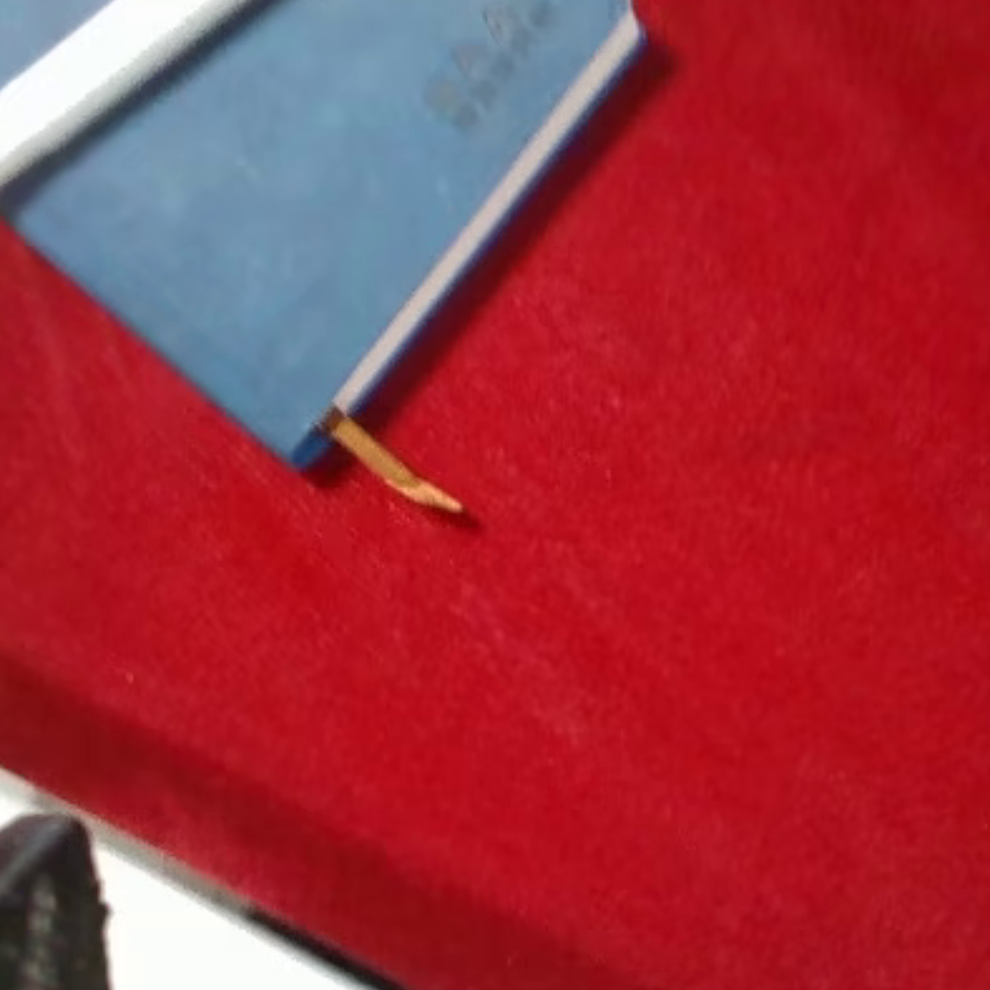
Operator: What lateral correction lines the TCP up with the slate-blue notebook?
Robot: 10.2 cm to the left
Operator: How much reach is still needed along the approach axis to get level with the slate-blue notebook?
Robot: ~34.3 cm
